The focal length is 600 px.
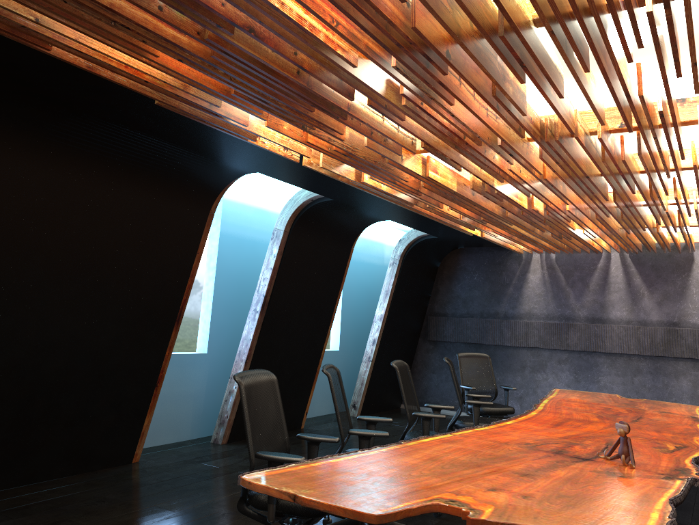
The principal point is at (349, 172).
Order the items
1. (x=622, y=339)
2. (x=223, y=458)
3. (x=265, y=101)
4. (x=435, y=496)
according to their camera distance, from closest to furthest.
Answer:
(x=435, y=496), (x=265, y=101), (x=223, y=458), (x=622, y=339)

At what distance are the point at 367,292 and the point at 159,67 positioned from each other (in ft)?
29.3

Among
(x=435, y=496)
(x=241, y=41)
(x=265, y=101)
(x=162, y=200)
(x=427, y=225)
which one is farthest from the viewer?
(x=427, y=225)

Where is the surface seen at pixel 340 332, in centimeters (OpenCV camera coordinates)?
(-17, 288, 1078)

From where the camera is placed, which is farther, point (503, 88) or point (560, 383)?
point (560, 383)

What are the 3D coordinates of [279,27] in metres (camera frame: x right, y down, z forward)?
(-0.34, -0.71, 2.92)

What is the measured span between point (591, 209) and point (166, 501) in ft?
16.6

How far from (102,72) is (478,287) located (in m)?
9.03

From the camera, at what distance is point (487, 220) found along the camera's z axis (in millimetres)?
7716

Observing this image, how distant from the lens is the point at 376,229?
12238 mm

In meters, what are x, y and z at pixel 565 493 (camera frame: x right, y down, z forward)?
(1.05, 1.56, 2.91)

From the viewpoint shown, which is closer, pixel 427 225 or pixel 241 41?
pixel 241 41

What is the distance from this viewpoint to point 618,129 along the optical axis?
454 cm

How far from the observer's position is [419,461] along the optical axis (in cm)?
342

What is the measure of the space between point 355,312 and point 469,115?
7.78 meters

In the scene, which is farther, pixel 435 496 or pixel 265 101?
pixel 265 101

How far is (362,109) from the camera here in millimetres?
4128

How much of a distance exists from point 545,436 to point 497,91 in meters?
2.67

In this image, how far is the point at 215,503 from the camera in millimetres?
5111

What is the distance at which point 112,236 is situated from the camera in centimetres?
559

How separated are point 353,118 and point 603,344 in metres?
7.71

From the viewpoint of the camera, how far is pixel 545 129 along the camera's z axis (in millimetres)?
4370

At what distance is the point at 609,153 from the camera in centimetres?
454
